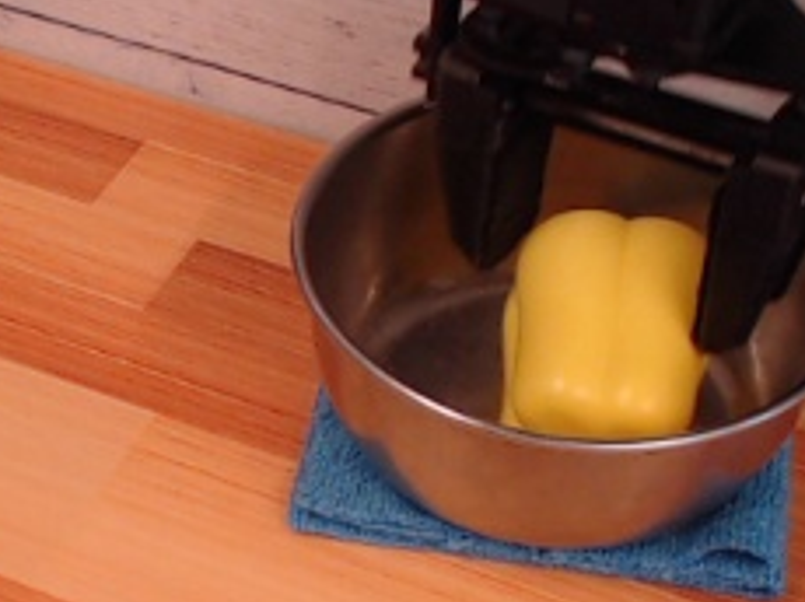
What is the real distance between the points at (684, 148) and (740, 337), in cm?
4.2
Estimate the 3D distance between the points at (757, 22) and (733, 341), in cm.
6.5
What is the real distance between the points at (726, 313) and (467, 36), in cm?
7.8
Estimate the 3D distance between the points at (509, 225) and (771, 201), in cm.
7.2
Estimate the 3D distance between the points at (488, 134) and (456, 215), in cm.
2.5
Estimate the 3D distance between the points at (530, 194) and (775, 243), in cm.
7.1
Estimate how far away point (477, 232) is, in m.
0.46
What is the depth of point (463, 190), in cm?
45.8
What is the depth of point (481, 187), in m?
0.45
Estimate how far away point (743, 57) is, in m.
0.41
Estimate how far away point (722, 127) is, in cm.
42.4
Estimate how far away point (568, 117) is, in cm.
44.1
